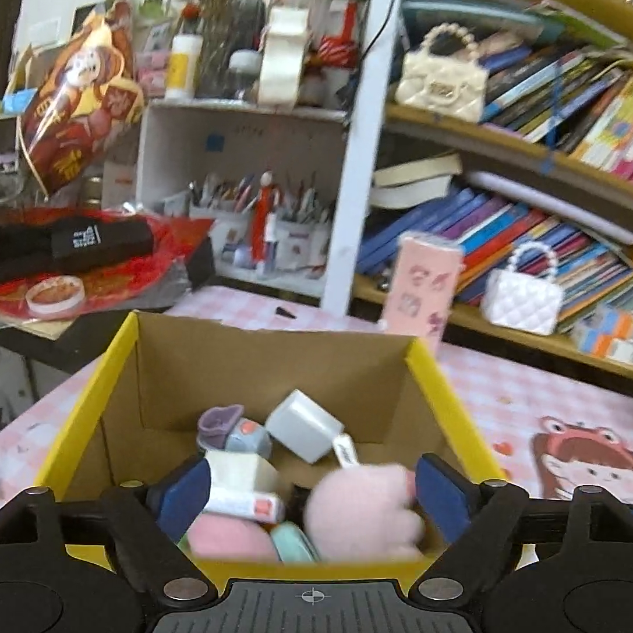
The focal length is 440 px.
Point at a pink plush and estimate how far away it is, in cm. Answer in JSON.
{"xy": [359, 516], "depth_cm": 24.4}
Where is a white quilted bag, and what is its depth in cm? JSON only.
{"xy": [517, 300], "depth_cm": 61.9}
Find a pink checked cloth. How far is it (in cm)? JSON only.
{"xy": [508, 398], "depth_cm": 53.6}
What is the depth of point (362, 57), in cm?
50.3
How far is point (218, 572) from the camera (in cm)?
15.3
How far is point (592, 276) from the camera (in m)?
0.625
